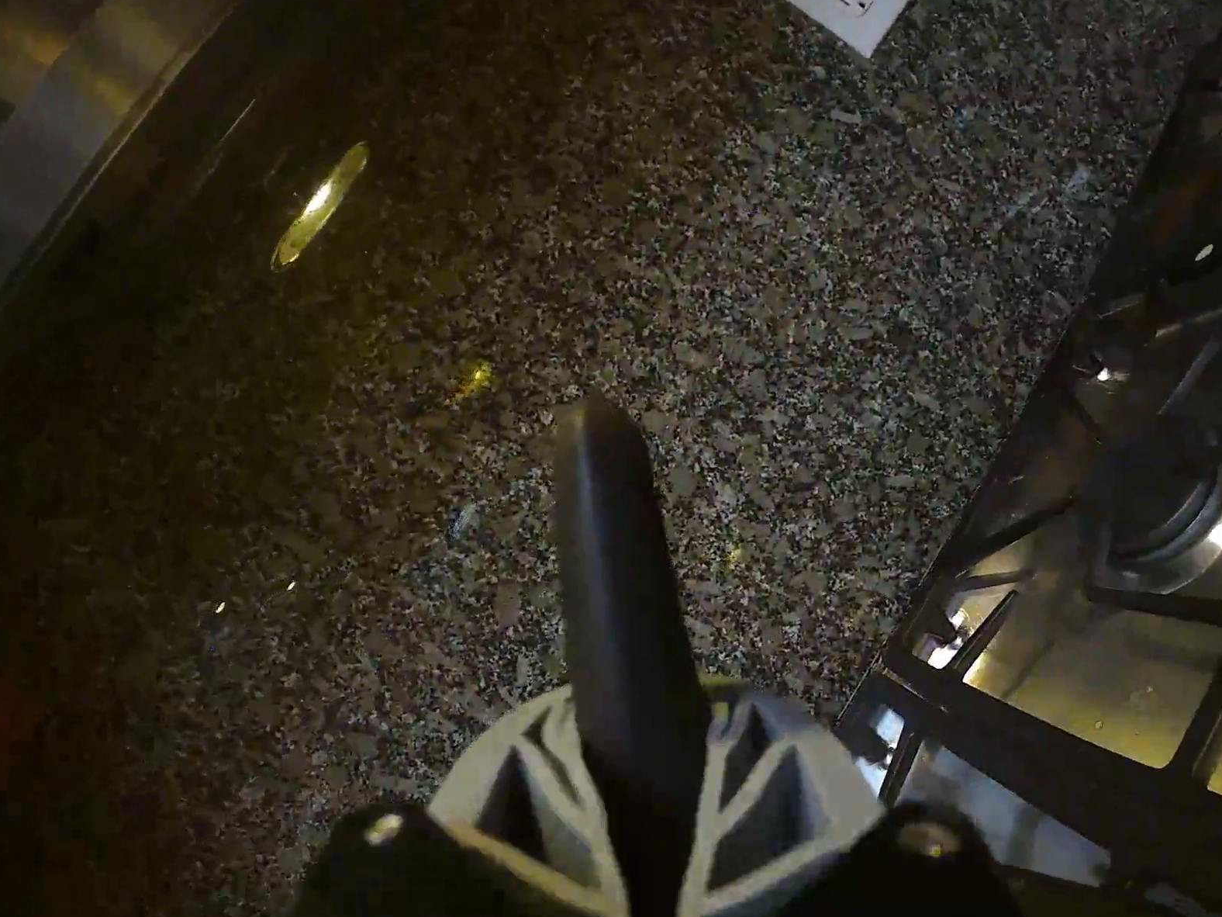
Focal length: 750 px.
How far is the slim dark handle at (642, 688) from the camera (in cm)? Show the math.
Real size ≈ 1.8 cm
Opposite edges: (575, 705), (697, 676)
Apparent size = √((697 - 575)² + (705 - 676)²) = 125 px
Distance = focal length × real size / apparent size = 750 × 1.8 / 125 = 10.8 cm
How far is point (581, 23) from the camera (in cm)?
52.4
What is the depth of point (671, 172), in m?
0.528
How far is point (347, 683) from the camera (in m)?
0.481
